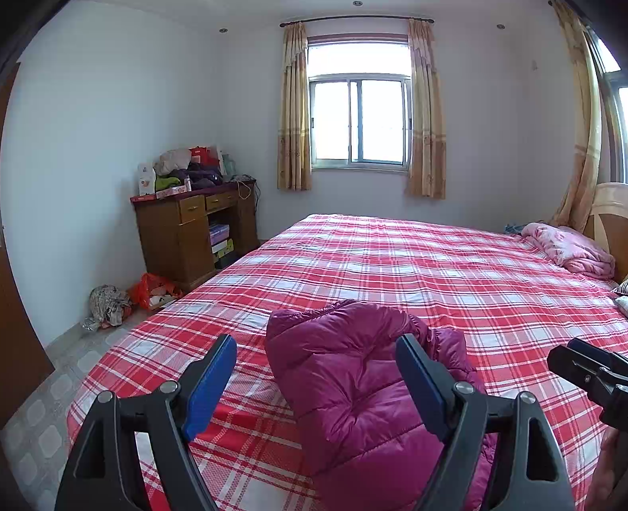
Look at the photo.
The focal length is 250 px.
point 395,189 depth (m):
2.20
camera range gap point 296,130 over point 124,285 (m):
0.58
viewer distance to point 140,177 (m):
1.53
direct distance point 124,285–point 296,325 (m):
2.04
